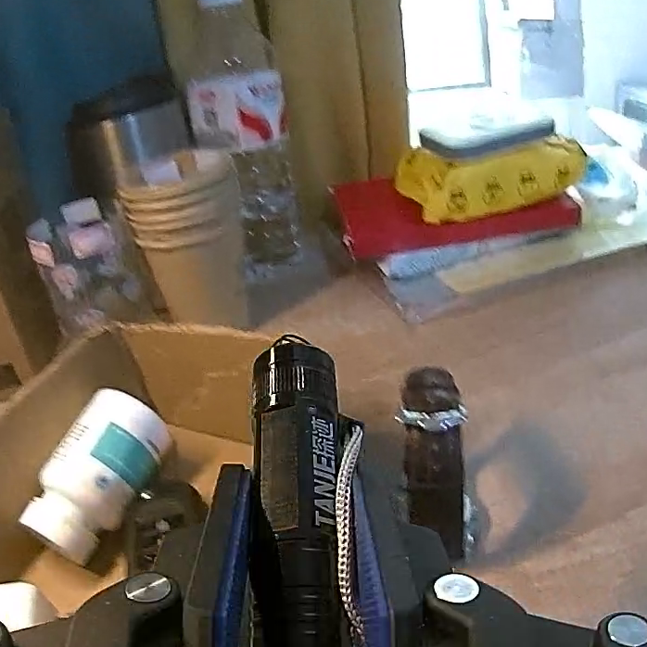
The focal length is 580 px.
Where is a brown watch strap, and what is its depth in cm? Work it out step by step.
Position in the image: (434, 456)
Endpoints: (403, 464), (464, 463)
Apparent size = √((464 - 403)² + (464 - 463)²) = 61 px
True size ≈ 2.2 cm
Depth = focal length · true size / apparent size = 580 · 2.2 / 61 = 20.9 cm
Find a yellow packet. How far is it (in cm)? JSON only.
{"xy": [492, 178], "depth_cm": 37.3}
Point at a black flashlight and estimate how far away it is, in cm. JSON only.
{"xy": [295, 410], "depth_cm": 12.5}
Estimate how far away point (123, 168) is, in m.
0.367
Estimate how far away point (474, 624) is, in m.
0.070
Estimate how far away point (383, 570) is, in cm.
8.3
